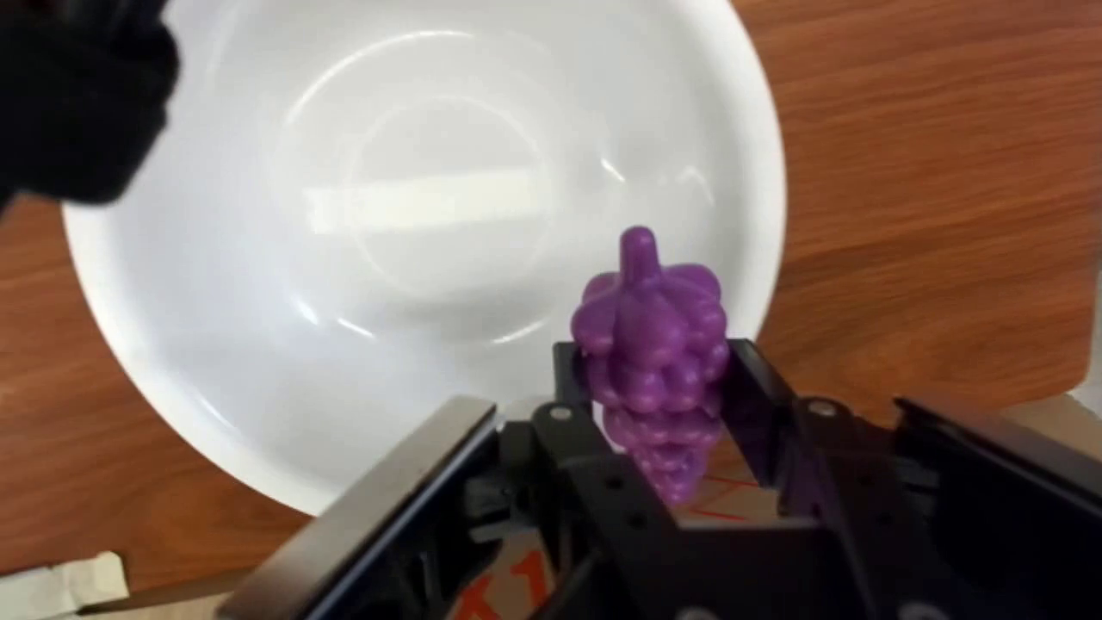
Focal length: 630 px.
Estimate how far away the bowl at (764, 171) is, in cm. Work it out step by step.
True size ≈ 20.7 cm
Edge pixels: (72, 257), (781, 257)
Apparent size = 781 - 72 = 709 px
Depth = focal length × true size / apparent size = 630 × 20.7 / 709 = 18.4 cm
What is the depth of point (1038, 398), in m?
0.31
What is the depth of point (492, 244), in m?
0.25
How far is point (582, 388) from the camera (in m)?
0.14
